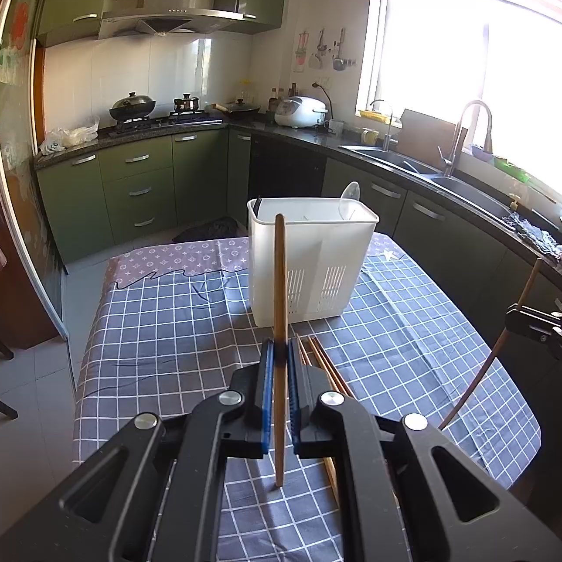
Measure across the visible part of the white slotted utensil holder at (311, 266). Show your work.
Real size ≈ 16.3 cm
Opposite edges: (312, 197), (315, 319)
Size in pixels = √((315 - 312)² + (319 - 197)²) = 122 px
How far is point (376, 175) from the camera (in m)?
0.900
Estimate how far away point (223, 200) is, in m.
1.918
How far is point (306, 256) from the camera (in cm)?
29.1
